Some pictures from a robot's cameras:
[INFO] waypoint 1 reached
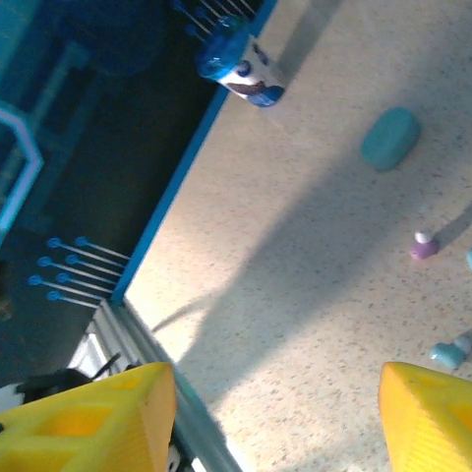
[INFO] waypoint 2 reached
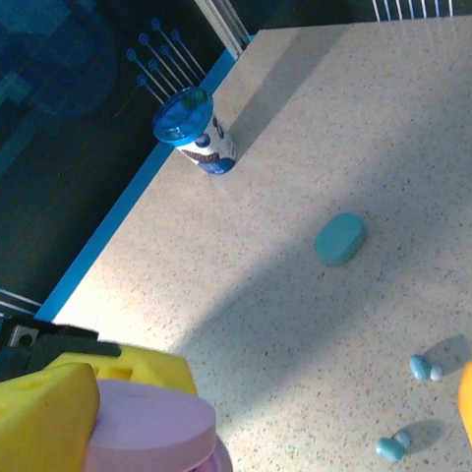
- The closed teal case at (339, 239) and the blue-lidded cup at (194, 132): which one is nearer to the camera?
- The closed teal case, by the look of it.
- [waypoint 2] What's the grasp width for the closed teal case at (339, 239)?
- Something like 2.4 in.
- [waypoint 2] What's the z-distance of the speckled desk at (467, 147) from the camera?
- The depth is 16.4 in.
